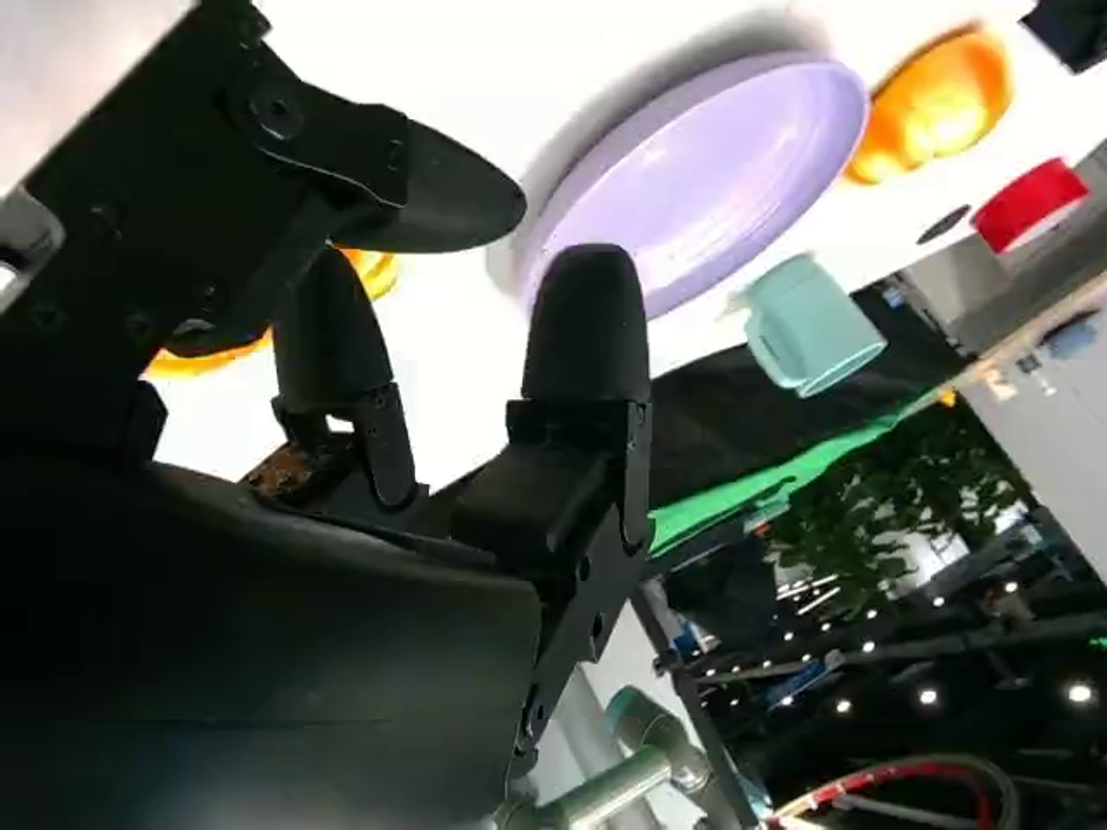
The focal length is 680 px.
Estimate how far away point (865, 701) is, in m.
4.328
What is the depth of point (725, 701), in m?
5.049
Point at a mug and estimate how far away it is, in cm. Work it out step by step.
Location: (808, 336)
Edges: (760, 279), (844, 378)
Size in pixels = sqrt((844 - 760)**2 + (378 - 279)**2) = 130 px
True size ~ 10.8 cm
Distance = focal length * true size / size in pixels = 680 * 10.8 / 130 = 56.5 cm
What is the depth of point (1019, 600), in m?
3.797
